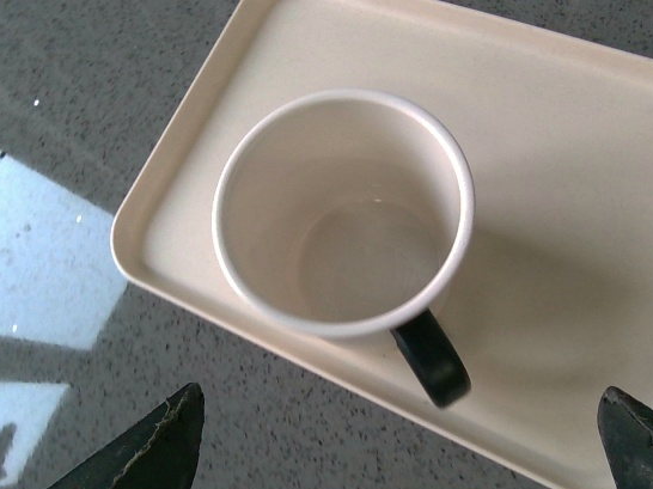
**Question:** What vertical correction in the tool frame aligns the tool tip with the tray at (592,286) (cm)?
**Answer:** 4.6 centimetres down

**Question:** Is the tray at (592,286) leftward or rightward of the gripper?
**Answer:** right

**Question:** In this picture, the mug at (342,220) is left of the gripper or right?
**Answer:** left

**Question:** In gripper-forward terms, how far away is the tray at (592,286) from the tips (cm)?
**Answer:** 13.0 centimetres

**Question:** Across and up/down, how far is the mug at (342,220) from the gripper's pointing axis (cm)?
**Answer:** 1.9 centimetres left, then 2.6 centimetres down

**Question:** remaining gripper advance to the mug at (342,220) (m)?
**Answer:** 0.168 metres

